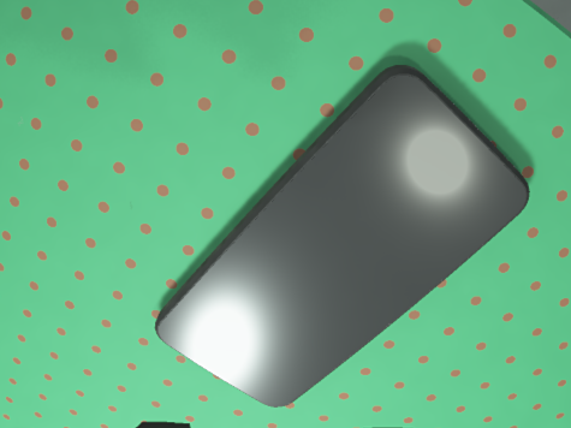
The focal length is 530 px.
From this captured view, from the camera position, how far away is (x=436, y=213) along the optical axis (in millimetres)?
171

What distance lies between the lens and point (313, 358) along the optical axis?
0.20 metres

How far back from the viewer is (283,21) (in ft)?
0.51

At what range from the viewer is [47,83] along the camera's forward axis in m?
0.17

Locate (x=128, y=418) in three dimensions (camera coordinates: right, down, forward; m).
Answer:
(-0.080, 0.101, 0.243)

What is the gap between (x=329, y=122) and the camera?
6.62 inches

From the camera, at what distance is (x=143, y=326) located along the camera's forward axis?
0.21m

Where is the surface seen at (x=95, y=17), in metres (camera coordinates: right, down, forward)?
(-0.062, -0.063, 0.157)

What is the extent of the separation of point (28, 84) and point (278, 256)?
108 mm

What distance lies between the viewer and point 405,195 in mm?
169

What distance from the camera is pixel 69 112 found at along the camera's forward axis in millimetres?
172
